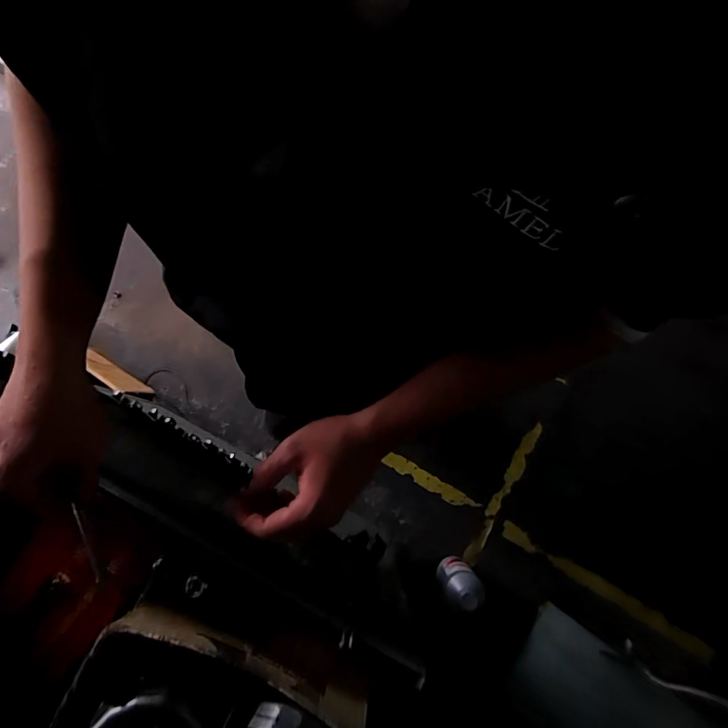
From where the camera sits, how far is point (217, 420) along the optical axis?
1406 mm

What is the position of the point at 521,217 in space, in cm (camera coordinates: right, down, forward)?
(7.1, -6.6, 20.8)

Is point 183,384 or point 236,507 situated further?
point 183,384

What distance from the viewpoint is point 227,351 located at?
1455 mm

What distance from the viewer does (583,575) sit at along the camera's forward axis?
1372 mm

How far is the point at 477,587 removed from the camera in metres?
1.077

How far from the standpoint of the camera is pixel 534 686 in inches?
33.99

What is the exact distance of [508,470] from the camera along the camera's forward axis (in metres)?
1.361

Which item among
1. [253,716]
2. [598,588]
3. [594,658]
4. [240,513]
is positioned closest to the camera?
[253,716]

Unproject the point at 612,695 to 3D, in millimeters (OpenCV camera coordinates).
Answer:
(390, 520, 728)

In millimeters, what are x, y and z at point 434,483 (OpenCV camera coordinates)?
(209, 355, 1375)

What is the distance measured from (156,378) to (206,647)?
48.97 inches

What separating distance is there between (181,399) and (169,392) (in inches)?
1.74

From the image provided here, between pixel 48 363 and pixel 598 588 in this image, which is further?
pixel 598 588

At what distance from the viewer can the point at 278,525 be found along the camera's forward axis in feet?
1.183

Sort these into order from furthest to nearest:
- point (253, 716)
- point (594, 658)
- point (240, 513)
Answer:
point (594, 658)
point (240, 513)
point (253, 716)

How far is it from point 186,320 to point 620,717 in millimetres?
1373

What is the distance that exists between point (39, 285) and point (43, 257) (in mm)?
20

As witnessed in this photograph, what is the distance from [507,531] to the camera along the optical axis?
1349mm

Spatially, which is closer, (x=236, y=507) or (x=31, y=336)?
(x=31, y=336)

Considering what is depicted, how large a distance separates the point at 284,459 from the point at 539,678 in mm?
826

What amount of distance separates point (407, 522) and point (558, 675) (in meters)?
0.553

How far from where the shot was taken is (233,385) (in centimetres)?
143.4
